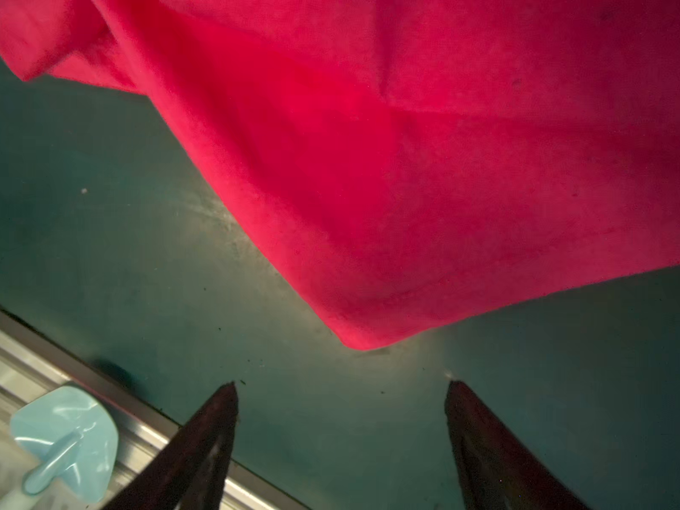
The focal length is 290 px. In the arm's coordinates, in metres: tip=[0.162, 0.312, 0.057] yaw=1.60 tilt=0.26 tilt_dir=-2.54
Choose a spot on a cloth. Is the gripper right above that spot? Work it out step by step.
Cloth: pixel (455, 158)
Spot straight below the gripper: (342, 344)
Gap right in the picture ~ 0.042 m
Gap up in the picture ~ 0.075 m
Picture right, in the arm's axes = (cos(yaw), sin(yaw)) = (cos(1.60), sin(1.60)) = (-0.029, 1.000)
Picture up, in the arm's axes = (-sin(yaw), cos(yaw)) = (-1.000, -0.029)
Move = gap right * picture right + gap up * picture up = 0.042 * (-0.029, 1.000) + 0.075 * (-1.000, -0.029) = (-0.076, 0.040) m
Target = tip + move = (0.162, 0.312) + (-0.076, 0.040) = (0.086, 0.352) m
Length of the move = sqrt((-0.076)**2 + 0.040**2) = 0.086 m
Lined up (within 0.02 m)? 0.086 >= 0.02, so no
